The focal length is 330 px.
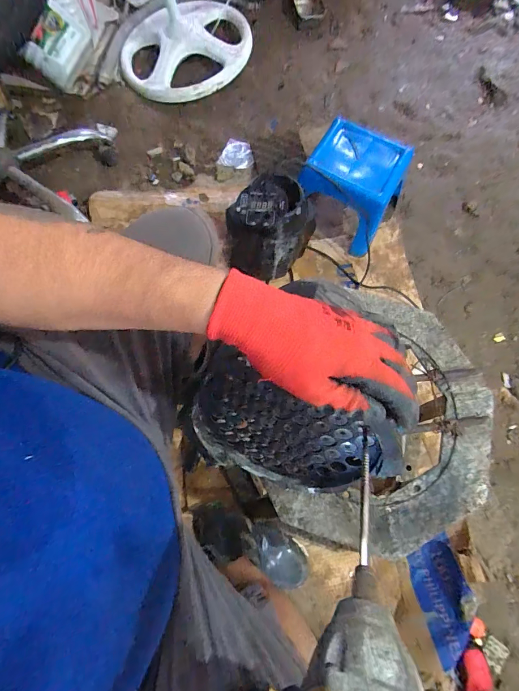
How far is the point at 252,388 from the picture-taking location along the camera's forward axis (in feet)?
1.099

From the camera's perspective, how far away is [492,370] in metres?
0.962

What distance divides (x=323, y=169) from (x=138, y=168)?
62.0cm

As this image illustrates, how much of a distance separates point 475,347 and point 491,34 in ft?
4.697

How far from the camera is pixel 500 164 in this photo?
1173 mm

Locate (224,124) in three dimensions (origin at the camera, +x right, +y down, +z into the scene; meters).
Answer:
(-0.123, -0.785, 1.167)

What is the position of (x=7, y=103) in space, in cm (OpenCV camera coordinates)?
(-78.3, -75.3, 102.3)

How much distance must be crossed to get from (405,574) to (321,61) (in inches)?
64.25

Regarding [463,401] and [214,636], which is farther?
[463,401]

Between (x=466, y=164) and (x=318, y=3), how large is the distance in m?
0.982

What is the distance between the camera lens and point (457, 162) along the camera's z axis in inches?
45.53

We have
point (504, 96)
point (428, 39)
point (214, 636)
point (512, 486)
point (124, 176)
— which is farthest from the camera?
point (428, 39)

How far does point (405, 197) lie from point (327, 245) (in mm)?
334

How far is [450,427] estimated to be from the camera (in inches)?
20.10

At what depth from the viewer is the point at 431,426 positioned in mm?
521

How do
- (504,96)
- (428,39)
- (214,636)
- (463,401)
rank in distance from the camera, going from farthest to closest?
1. (428,39)
2. (504,96)
3. (463,401)
4. (214,636)

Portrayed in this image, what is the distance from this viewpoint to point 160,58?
1144 mm

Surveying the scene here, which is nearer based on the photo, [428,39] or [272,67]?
[272,67]

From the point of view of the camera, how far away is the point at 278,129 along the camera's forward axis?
1168mm

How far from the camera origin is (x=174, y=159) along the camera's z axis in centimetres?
109.2

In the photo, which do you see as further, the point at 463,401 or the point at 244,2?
the point at 244,2

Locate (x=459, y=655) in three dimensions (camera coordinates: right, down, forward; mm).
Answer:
(376, 584, 640)

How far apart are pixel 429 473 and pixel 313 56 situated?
1.454 m
